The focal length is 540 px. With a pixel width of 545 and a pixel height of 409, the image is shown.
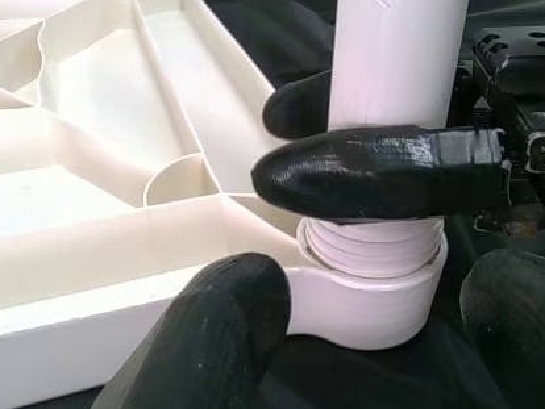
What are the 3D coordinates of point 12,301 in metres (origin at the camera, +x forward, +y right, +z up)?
(0.177, -0.082, -0.031)

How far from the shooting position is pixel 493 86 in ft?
0.488

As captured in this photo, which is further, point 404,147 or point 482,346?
point 404,147

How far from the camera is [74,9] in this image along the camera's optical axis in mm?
402

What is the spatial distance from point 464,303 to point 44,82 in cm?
29.8

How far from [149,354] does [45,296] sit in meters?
0.126

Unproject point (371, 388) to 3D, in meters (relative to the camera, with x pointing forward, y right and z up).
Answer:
(0.180, 0.035, -0.064)

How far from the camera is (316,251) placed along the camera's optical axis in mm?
181

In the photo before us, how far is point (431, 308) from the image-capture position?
207mm

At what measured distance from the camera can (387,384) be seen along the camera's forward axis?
0.594 feet

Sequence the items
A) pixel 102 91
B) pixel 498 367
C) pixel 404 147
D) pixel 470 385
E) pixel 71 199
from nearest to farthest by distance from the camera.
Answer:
pixel 498 367 → pixel 404 147 → pixel 470 385 → pixel 71 199 → pixel 102 91

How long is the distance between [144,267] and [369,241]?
0.252 ft

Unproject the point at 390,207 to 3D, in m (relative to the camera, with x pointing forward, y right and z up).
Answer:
(0.144, 0.032, -0.001)

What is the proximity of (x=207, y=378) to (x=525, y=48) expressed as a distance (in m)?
0.133

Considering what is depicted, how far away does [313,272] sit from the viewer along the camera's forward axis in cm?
18.0

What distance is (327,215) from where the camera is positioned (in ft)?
0.491

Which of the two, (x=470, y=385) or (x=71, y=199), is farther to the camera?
(x=71, y=199)

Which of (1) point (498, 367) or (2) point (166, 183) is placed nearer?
(1) point (498, 367)

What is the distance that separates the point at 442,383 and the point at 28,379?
134 millimetres

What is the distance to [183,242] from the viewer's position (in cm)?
19.0

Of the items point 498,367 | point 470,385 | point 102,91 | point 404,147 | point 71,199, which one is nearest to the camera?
point 498,367

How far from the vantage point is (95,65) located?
37.4cm

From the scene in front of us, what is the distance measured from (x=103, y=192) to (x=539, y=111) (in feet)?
0.594
